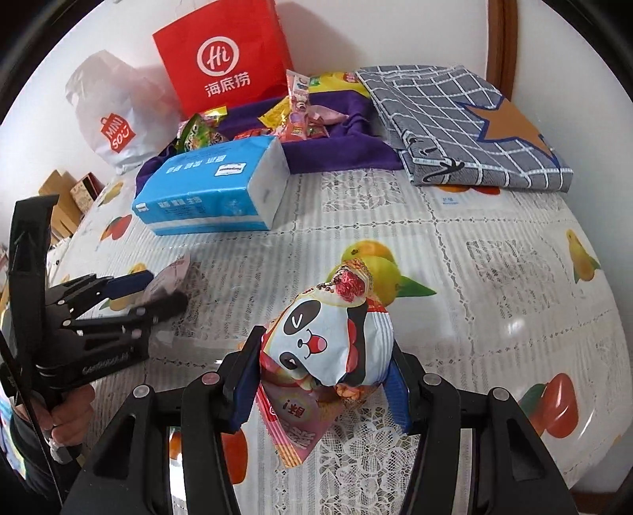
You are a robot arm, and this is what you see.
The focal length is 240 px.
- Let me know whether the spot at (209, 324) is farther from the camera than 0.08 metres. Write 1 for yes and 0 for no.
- 1
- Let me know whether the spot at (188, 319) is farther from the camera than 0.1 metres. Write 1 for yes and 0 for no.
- 1
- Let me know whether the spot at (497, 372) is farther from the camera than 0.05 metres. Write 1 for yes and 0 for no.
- 1
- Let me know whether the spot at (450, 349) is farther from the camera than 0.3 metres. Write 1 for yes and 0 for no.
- 0
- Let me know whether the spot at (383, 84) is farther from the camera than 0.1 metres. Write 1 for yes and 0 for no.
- 1
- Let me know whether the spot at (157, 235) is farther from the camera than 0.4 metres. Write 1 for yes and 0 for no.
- 0
